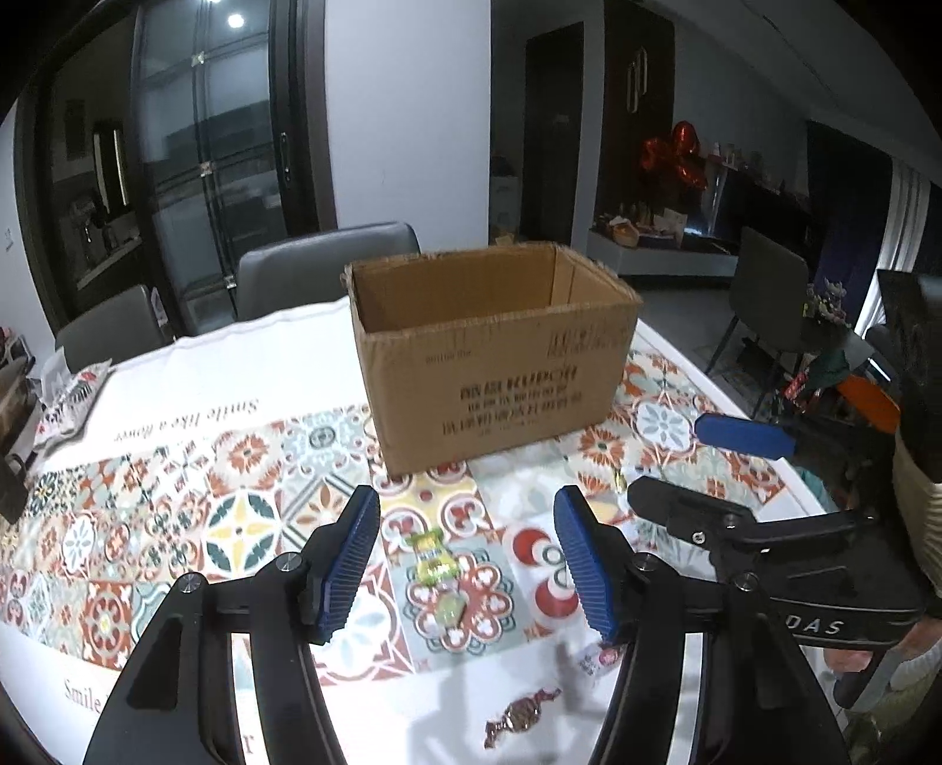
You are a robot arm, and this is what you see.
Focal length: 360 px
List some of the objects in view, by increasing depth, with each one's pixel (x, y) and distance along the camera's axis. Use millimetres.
1. green wrapped candy: [450, 606], 233 mm
2. cardboard box: [462, 355], 250 mm
3. green wrapped candy: [435, 565], 251 mm
4. gray chair: [304, 270], 608 mm
5. red balloon: [689, 172], 1767 mm
6. red balloon: [685, 140], 1790 mm
7. red balloon: [656, 151], 1819 mm

